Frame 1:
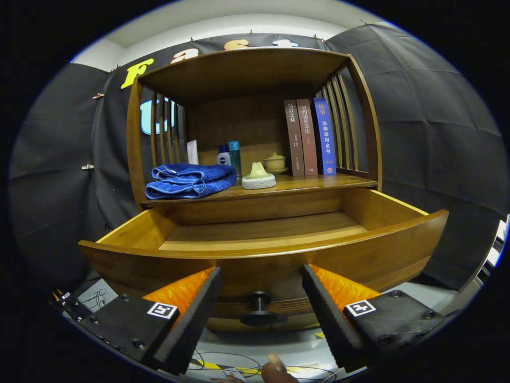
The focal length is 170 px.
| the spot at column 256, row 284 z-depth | 14 cm. |
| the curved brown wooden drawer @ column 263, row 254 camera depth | 13 cm. |
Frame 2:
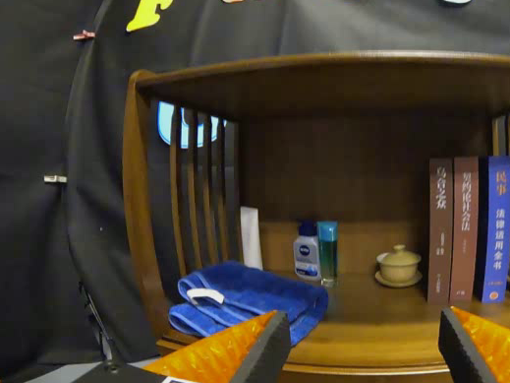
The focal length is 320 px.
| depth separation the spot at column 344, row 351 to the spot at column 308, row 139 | 31 cm. |
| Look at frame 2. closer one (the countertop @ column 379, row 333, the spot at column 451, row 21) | The countertop @ column 379, row 333. |
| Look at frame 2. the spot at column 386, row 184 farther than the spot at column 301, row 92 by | 17 cm. |
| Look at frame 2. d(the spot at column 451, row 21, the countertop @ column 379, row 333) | 114 cm. |
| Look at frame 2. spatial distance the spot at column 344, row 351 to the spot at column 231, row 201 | 41 cm. |
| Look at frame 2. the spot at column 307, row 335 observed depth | 40 cm. |
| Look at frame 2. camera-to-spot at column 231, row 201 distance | 67 cm. |
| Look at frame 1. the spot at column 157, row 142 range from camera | 41 cm. |
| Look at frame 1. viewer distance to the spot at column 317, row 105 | 43 cm. |
